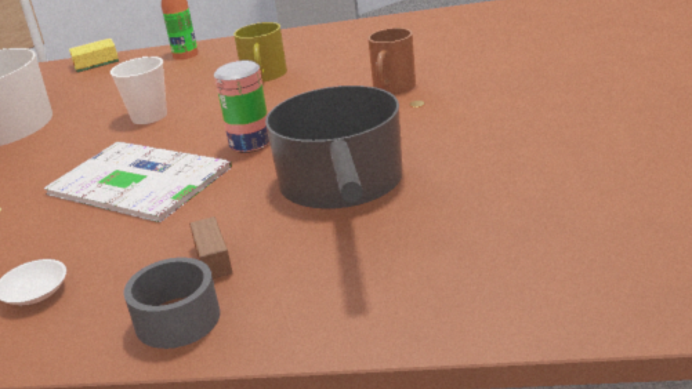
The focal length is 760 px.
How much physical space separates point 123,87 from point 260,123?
0.281 m

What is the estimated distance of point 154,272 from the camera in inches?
31.39

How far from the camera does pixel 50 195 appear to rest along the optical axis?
1.076 m

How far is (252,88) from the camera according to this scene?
1.076 meters

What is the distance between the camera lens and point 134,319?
74.8 cm

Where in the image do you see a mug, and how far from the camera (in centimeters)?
[392, 60], 121.7 centimeters

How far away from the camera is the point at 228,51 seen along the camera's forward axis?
1.547 m

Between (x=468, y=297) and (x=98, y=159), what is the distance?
63.8 centimetres

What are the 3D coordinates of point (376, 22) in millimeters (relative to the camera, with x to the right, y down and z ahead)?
(60, -351, 1582)

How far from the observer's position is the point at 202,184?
1037 millimetres

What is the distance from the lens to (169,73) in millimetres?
1477

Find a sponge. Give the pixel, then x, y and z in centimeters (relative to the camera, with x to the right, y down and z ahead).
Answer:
(94, 55), at (-52.8, -29.3, 156.0)

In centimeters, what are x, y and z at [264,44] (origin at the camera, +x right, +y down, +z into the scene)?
(-14.4, -26.4, 133.8)

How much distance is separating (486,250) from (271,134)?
297mm

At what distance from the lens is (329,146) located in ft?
2.984

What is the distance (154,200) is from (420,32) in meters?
0.706
